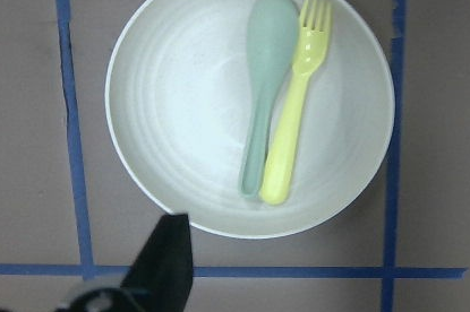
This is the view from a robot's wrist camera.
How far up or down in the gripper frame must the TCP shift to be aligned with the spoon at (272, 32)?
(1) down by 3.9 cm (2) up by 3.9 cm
(2)
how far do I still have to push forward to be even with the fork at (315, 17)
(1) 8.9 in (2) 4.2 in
(1)
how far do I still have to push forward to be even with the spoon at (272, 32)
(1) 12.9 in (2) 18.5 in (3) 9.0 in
(3)
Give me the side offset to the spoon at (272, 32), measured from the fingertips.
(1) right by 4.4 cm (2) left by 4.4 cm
(2)
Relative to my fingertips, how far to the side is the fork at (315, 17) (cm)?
left by 1.3 cm
